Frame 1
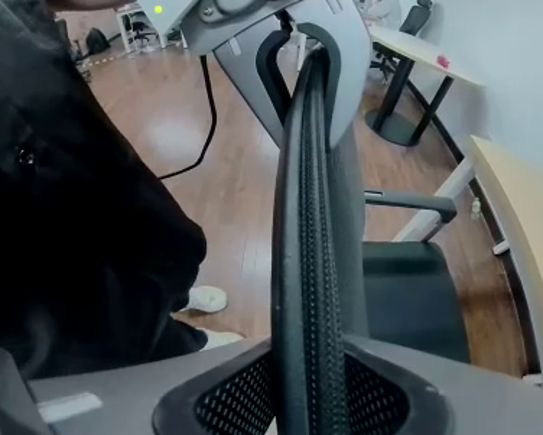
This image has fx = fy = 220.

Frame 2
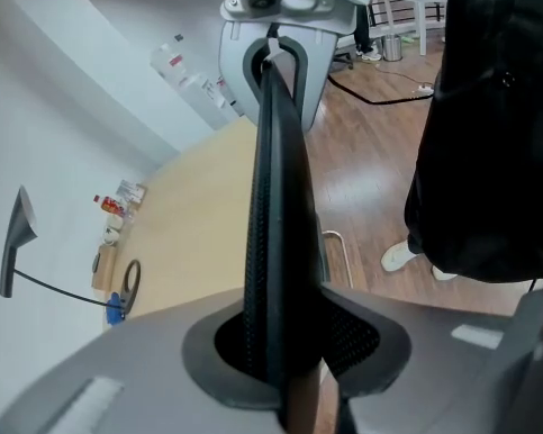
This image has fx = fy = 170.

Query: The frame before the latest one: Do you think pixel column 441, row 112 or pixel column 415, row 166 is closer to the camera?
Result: Checking pixel column 441, row 112 against pixel column 415, row 166, the one with less depth is pixel column 415, row 166.
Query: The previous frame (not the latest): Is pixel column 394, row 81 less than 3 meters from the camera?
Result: yes
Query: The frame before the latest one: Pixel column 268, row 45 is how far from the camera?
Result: In camera coordinates, pixel column 268, row 45 has a depth of 0.12 meters.
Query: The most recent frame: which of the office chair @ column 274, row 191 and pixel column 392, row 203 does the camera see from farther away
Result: Of the office chair @ column 274, row 191 and pixel column 392, row 203, the one sitting further away is pixel column 392, row 203.
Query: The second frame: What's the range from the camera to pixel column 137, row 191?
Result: The depth of pixel column 137, row 191 is 0.77 meters.
